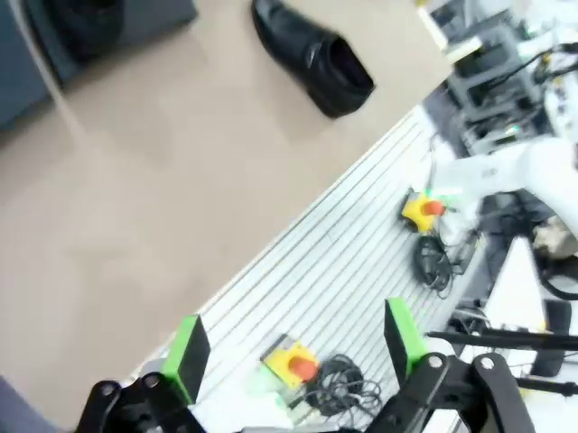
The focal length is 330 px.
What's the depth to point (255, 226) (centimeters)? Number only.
47.3
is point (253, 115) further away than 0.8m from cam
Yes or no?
no
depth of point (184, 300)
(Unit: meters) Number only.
0.412
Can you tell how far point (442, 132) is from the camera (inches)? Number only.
87.0
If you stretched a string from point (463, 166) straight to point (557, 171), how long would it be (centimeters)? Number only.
28.0
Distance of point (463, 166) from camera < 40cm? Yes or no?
no
